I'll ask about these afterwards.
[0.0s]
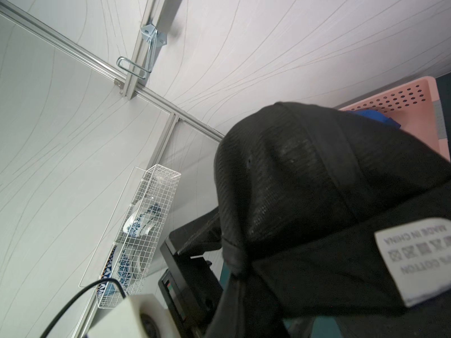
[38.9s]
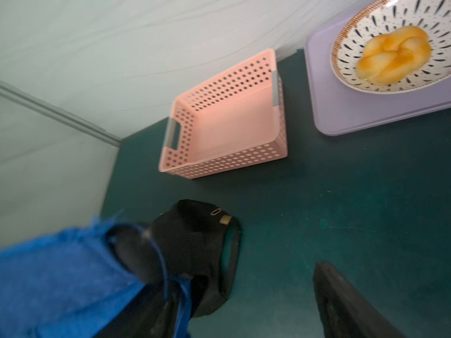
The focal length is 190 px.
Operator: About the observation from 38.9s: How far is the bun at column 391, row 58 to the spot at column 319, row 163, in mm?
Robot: 192
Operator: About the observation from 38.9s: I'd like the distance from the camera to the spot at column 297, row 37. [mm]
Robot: 450
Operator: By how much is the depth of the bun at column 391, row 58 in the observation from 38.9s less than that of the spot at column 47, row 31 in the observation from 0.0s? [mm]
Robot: 338
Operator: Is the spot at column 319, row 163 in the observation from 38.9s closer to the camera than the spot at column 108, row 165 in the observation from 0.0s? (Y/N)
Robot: Y
